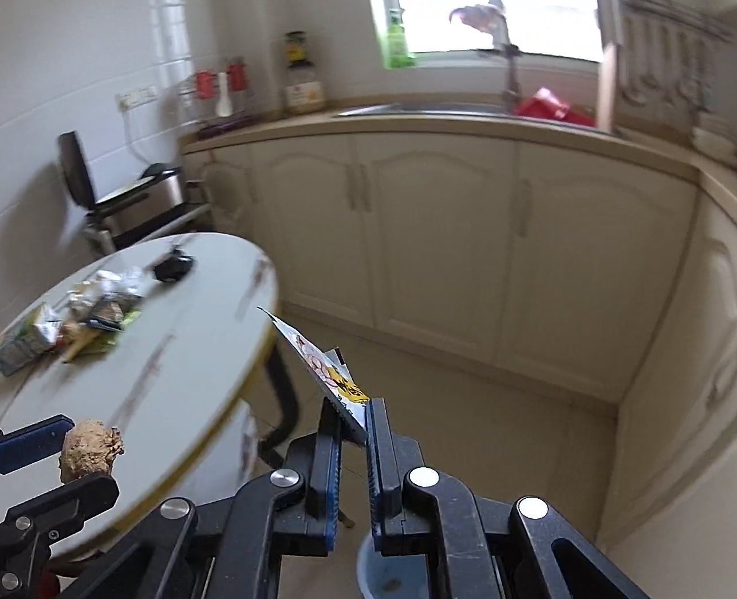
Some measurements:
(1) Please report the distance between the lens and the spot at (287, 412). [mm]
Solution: 463 mm
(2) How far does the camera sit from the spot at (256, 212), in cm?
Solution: 124 cm
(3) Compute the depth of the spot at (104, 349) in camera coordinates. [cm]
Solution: 29 cm
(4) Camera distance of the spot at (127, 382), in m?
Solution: 0.25 m
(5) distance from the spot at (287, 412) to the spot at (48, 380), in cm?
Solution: 32 cm
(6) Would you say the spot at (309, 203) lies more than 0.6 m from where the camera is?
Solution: Yep
